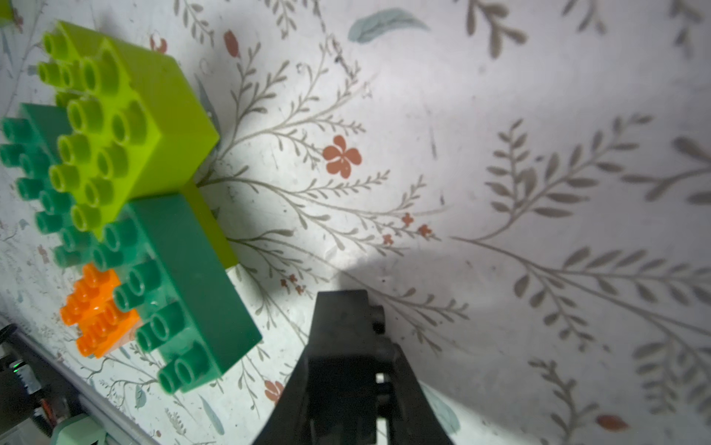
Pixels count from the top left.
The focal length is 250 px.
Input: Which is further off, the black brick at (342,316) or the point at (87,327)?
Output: The point at (87,327)
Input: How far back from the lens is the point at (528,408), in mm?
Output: Around 82 mm
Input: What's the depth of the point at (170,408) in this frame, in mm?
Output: Around 194 mm
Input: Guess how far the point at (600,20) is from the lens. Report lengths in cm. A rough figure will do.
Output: Around 6 cm
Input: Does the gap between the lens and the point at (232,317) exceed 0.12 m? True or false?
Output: False
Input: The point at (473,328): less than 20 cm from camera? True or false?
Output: True
